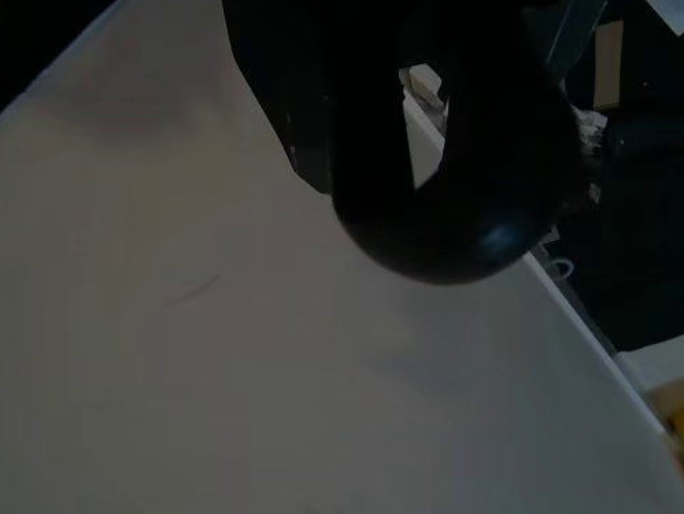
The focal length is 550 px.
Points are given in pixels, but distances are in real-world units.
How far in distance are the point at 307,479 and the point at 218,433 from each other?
0.058 meters

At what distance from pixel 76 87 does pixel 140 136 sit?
0.038 metres

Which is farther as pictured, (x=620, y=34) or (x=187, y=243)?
(x=620, y=34)

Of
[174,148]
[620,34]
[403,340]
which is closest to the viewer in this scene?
[174,148]

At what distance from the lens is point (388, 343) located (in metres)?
0.398

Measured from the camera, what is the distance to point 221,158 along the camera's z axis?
13.26 inches

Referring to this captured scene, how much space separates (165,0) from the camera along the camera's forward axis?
0.365m

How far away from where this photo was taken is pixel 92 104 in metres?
0.270

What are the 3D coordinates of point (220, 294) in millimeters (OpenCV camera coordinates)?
(-63, 19, 283)

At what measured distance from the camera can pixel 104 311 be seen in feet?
0.733

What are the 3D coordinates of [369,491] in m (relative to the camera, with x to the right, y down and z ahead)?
(0.015, 0.130, 0.304)

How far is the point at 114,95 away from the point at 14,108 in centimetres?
6.2

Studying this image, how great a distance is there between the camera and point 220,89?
36.9 cm

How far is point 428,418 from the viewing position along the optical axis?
1.296 feet

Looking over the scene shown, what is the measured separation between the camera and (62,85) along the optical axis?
26.0 cm

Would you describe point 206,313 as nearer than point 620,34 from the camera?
Yes

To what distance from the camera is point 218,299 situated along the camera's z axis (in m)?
0.280

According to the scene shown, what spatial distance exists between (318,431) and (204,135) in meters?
0.187

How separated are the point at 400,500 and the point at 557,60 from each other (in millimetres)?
301

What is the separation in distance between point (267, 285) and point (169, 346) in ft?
0.284

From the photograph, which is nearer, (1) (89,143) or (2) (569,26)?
(2) (569,26)

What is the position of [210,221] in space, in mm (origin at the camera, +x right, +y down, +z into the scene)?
(-73, -20, 304)

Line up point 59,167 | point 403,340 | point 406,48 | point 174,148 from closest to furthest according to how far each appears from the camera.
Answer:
point 406,48
point 59,167
point 174,148
point 403,340
